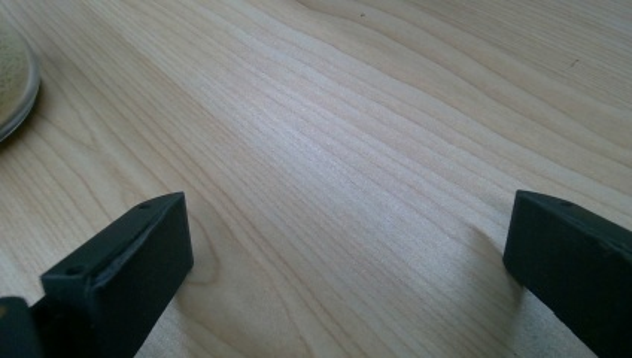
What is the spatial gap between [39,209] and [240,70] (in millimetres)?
89

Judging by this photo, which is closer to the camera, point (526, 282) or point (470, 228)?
point (526, 282)

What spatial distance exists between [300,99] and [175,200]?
0.239ft

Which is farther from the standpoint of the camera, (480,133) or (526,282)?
(480,133)

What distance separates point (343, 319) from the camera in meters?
0.094

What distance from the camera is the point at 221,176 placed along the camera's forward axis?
0.379ft

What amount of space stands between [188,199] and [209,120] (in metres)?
0.034

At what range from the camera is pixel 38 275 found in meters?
0.097

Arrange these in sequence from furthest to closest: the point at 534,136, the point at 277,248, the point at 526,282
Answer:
1. the point at 534,136
2. the point at 277,248
3. the point at 526,282

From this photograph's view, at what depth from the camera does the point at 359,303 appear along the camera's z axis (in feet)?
0.315

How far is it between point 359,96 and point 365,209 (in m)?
0.050

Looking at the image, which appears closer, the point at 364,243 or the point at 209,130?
the point at 364,243

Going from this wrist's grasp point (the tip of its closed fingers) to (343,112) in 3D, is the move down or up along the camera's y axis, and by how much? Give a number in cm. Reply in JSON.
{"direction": "up", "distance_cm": 3.3}

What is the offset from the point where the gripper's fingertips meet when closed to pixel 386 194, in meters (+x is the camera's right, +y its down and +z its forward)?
(0.016, -0.001, 0.000)

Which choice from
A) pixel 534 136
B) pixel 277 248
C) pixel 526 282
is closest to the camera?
pixel 526 282

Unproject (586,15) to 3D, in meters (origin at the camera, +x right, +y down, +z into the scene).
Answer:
(0.133, -0.080, 0.158)

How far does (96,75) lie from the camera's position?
13.8 cm

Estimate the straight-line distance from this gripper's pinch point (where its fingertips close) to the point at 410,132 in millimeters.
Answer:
39

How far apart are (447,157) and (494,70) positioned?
2.08 inches

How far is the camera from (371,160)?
119mm

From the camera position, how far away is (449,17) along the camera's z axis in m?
0.157

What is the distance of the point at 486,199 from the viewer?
112 mm

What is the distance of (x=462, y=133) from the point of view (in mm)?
125

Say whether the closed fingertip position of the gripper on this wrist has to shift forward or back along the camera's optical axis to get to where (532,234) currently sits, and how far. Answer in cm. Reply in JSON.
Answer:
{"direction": "back", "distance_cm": 3.6}

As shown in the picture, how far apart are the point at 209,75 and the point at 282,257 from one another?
0.280ft

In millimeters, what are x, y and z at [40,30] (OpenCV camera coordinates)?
(-129, -70, 151)

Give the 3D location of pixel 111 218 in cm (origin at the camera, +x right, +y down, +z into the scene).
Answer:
(-6.8, 1.3, 10.8)
